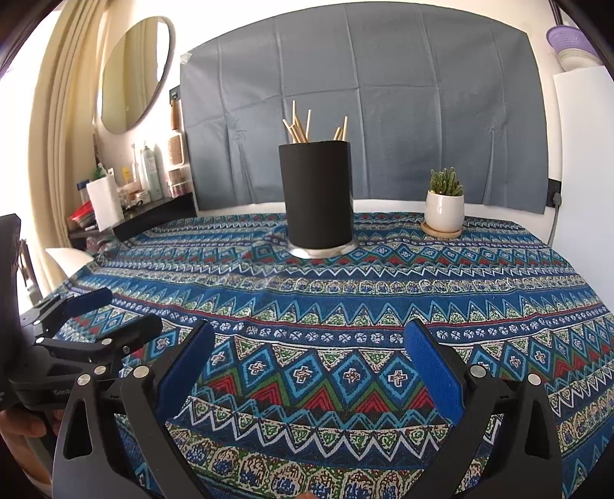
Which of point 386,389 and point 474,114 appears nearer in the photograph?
point 386,389

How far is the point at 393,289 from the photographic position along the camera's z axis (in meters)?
0.254

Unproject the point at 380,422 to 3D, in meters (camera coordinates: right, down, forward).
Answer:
(0.047, 0.107, 0.118)

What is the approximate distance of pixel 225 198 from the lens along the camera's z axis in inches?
28.95

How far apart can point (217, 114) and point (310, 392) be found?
2.516 ft

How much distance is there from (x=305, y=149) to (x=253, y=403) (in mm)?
288

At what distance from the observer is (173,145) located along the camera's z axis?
67.1 centimetres

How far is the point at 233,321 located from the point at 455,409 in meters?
0.217

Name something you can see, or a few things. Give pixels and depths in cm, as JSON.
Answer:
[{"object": "white pot", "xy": [444, 205], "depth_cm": 35.0}, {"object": "tall black cylindrical holder", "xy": [319, 194], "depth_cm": 31.3}]

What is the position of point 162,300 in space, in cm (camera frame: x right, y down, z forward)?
(-19.5, 6.1, 27.2)

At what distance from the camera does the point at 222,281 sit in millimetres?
299

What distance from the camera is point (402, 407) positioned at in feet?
0.408

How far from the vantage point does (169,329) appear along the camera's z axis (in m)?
0.217

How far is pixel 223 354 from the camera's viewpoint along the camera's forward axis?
185 mm

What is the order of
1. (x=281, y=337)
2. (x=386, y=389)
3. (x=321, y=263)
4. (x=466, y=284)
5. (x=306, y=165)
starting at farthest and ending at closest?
1. (x=321, y=263)
2. (x=306, y=165)
3. (x=466, y=284)
4. (x=281, y=337)
5. (x=386, y=389)

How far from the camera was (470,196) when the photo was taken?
1.710 feet

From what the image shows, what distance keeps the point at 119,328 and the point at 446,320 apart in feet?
0.872

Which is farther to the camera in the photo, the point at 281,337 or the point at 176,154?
the point at 176,154
